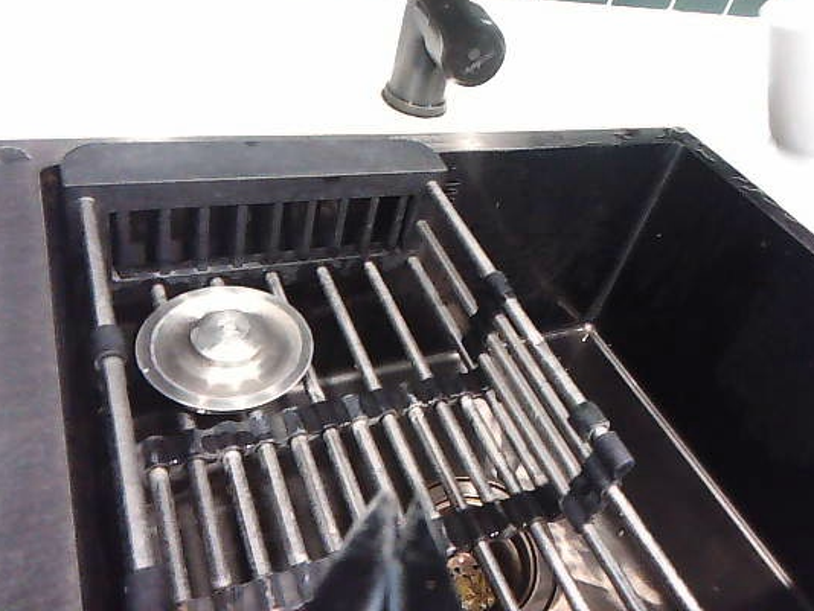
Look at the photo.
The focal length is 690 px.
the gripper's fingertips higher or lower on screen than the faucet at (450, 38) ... lower
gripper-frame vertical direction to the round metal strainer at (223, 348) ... down
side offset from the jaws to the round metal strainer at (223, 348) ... 11.8 centimeters left
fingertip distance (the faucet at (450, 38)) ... 34.9 centimeters
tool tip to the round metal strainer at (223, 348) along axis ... 21.7 centimeters
